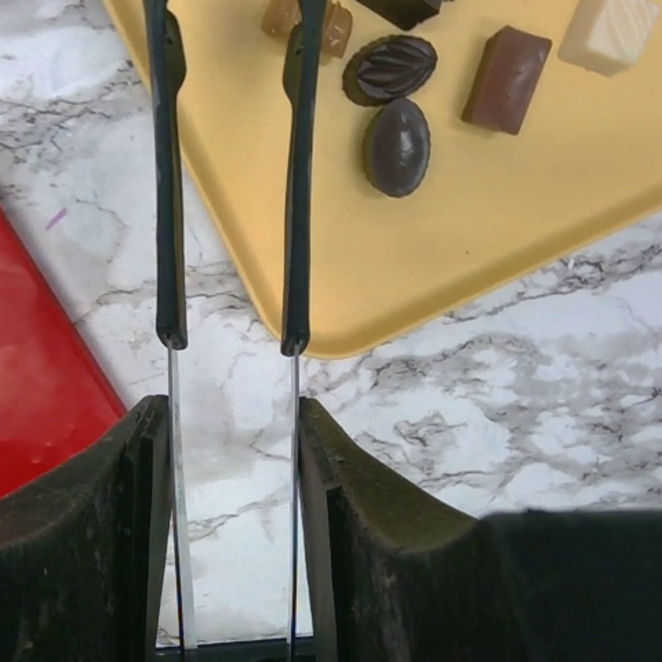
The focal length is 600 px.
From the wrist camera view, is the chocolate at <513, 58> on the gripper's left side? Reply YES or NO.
NO
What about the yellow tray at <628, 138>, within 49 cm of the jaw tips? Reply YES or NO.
YES
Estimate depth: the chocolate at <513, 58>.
It's roughly 22.6 cm from the lens.
